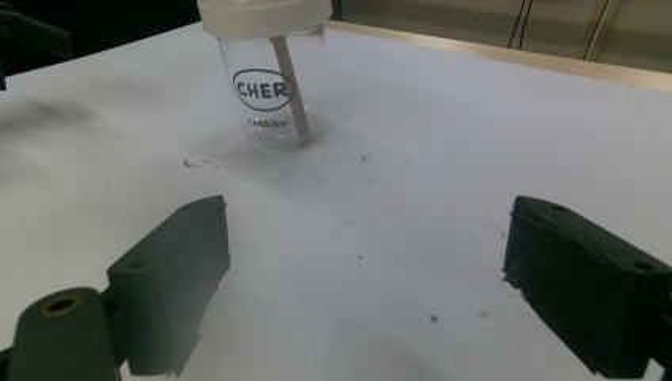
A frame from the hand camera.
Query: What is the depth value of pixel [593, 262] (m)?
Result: ~0.068 m
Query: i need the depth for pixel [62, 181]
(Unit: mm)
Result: ~251 mm
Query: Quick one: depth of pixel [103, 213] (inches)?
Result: ~8.7 in
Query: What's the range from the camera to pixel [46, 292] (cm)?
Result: ~17.7 cm
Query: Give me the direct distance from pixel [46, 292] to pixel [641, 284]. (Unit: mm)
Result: ~237 mm
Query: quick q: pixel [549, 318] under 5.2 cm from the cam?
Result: No
